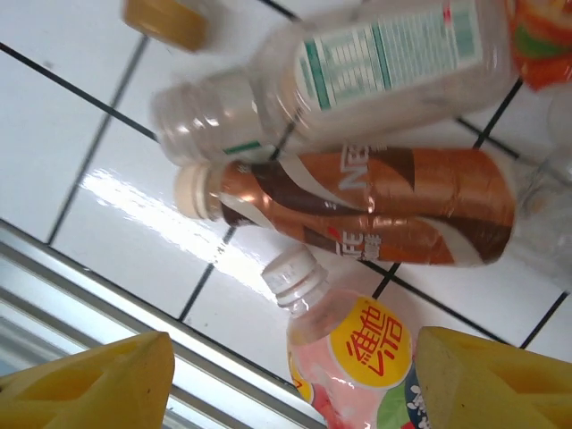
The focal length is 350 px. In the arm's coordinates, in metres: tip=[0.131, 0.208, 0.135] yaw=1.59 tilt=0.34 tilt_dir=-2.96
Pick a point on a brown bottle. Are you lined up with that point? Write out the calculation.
Brown bottle: pixel (366, 206)
Where the gripper would land: (301, 263)
Error right in the picture ≈ 0.030 m
Error up in the picture ≈ 0.030 m
Picture right, in the arm's axes = (cos(yaw), sin(yaw)) = (cos(1.59), sin(1.59)) = (-0.019, 1.000)
Picture up, in the arm's axes = (-sin(yaw), cos(yaw)) = (-1.000, -0.019)
Move = error right × picture right + error up × picture up = 0.030 × (-0.019, 1.000) + 0.030 × (-1.000, -0.019) = (-0.031, 0.029) m
Goal = tip + move = (0.131, 0.208) + (-0.031, 0.029) = (0.100, 0.237) m
Length of the move = √((-0.031)² + 0.029²) = 0.042 m
Lined up (within 0.02 m)? 0.042 ≥ 0.02, so no
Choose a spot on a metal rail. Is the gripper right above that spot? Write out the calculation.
Metal rail: pixel (98, 290)
Where the gripper would land: (301, 263)
Error right in the picture ≈ -0.137 m
Error up in the picture ≈ -0.029 m
Picture right, in the arm's axes = (cos(yaw), sin(yaw)) = (cos(1.59), sin(1.59)) = (-0.019, 1.000)
Picture up, in the arm's axes = (-sin(yaw), cos(yaw)) = (-1.000, -0.019)
Move = error right × picture right + error up × picture up = -0.137 × (-0.019, 1.000) + (-0.029) × (-1.000, -0.019) = (0.032, -0.136) m
Goal = tip + move = (0.131, 0.208) + (0.032, -0.136) = (0.163, 0.072) m
Length of the move = √(0.032² + (-0.136)²) = 0.140 m
Lined up (within 0.02 m)? 0.140 ≥ 0.02, so no
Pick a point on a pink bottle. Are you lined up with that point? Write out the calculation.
Pink bottle: pixel (357, 357)
Where the gripper would land: (301, 263)
Error right in the picture ≈ 0.026 m
Error up in the picture ≈ -0.041 m
Picture right, in the arm's axes = (cos(yaw), sin(yaw)) = (cos(1.59), sin(1.59)) = (-0.019, 1.000)
Picture up, in the arm's axes = (-sin(yaw), cos(yaw)) = (-1.000, -0.019)
Move = error right × picture right + error up × picture up = 0.026 × (-0.019, 1.000) + (-0.041) × (-1.000, -0.019) = (0.041, 0.027) m
Goal = tip + move = (0.131, 0.208) + (0.041, 0.027) = (0.172, 0.235) m
Length of the move = √(0.041² + 0.027²) = 0.049 m
Lined up (within 0.02 m)? 0.049 ≥ 0.02, so no
